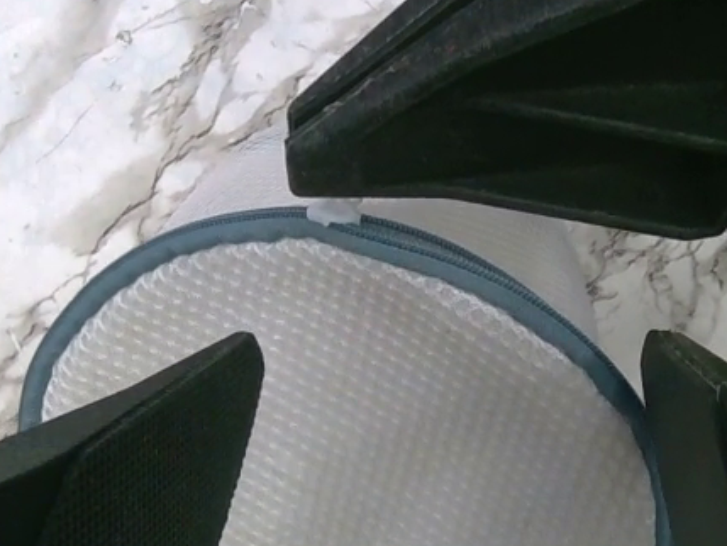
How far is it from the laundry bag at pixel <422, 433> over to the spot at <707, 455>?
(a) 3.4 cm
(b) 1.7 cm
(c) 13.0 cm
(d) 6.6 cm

(d)

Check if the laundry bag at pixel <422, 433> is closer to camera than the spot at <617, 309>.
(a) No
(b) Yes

(b)

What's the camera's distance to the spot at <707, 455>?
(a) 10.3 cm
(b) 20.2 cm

(a)

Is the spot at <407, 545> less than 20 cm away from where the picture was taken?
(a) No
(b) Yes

(b)

